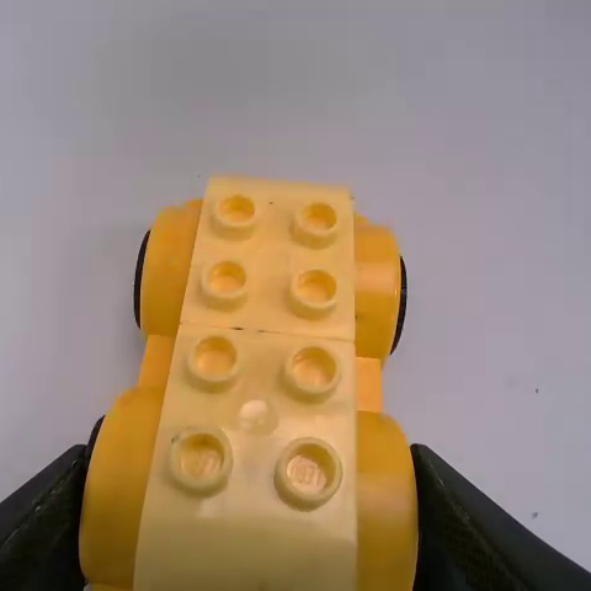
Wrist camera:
Q: Hey, is the pale blocks @ <255, 416> within 5cm of your fingertips right now? Return a boolean.
A: True
